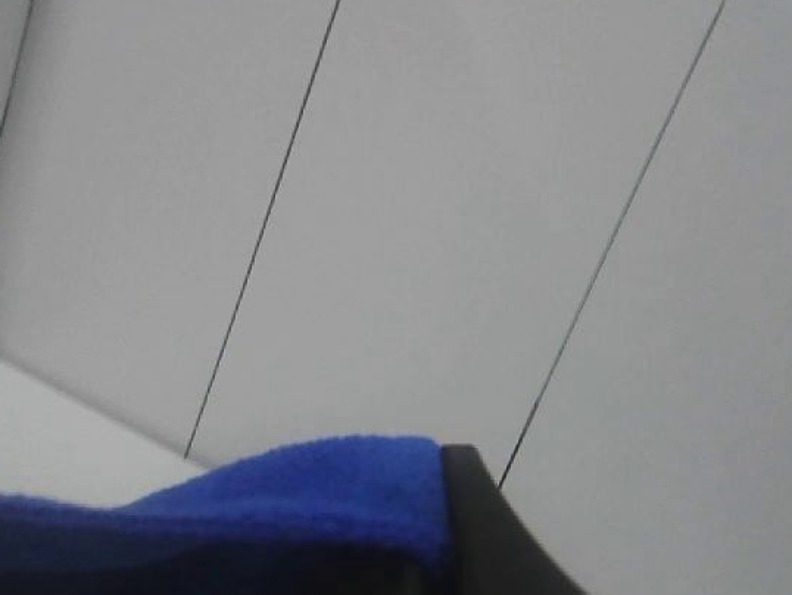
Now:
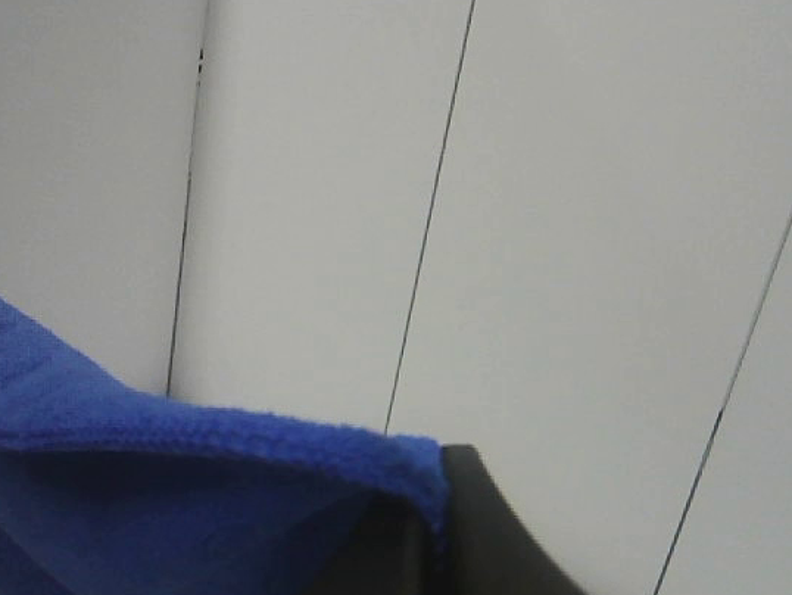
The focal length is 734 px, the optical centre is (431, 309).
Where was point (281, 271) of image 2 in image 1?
[130, 169]
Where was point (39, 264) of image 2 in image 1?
out of view
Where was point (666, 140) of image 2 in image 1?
[555, 77]
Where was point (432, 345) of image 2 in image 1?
[293, 264]
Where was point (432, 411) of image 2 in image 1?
[284, 334]
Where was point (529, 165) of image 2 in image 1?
[418, 85]
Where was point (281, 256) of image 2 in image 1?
[132, 153]
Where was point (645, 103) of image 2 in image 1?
[540, 37]
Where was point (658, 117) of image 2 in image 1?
[551, 52]
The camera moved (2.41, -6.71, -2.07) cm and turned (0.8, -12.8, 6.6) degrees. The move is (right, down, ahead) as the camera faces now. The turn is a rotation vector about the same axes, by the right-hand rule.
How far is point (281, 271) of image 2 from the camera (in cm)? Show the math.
Same point in image 1: (130, 169)
Lens distortion: small
Without the rotation = (130, 169) rotated by (-0.8, 12.8, -6.6) degrees = (296, 212)
Parallax in y = 212 - 271 = -59 px
Pixels from centre = 212 - 309 = -97 px
Depth = (focal length * move down - pixels from centre * move ahead) / parallax = (734 * (-6.71) - (-97) * (-2.07)) / (-59) = (-4925.14 - 200.79) / (-59) = -5125.93 / (-59) = 86.9 cm
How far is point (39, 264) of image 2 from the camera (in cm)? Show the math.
Same point in image 1: out of view, so can't triangulate
Estimated depth: about 86.7 cm
